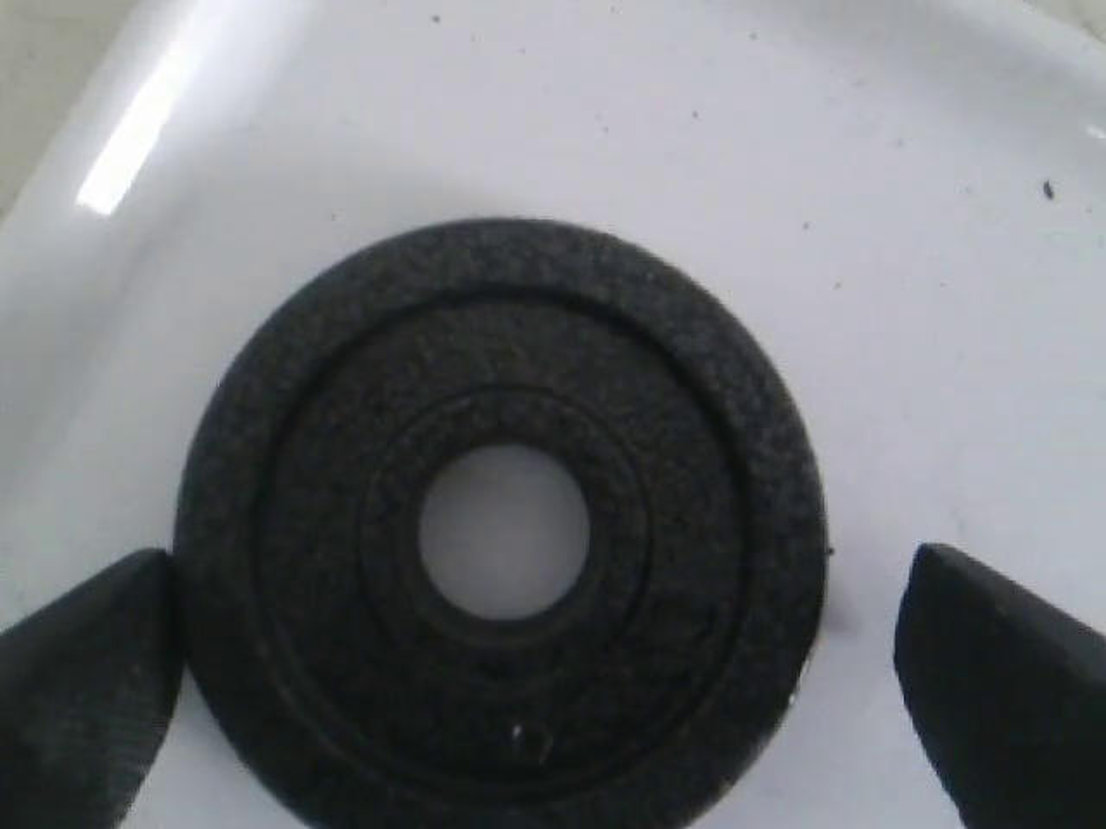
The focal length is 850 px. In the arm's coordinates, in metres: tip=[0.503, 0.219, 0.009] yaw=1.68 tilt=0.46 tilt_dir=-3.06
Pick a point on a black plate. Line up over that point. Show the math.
Black plate: at (503, 529)
Where the gripper would land: (546, 603)
Error right in the picture ≈ -0.006 m
Error up in the picture ≈ 0.010 m
Picture right, in the arm's axes = (cos(yaw), sin(yaw)) = (cos(1.68), sin(1.68)) = (-0.109, 0.994)
Picture up, in the arm's axes = (-sin(yaw), cos(yaw)) = (-0.994, -0.109)
Move = error right * picture right + error up * picture up = -0.006 * (-0.109, 0.994) + 0.010 * (-0.994, -0.109) = (-0.009, -0.007) m
Target = tip + move = (0.503, 0.219) + (-0.009, -0.007) = (0.494, 0.212) m
Length of the move = sqrt((-0.009)^2 + (-0.007)^2) = 0.011 m
Already lined up (within 0.02 m)? 0.011 < 0.02, so yes
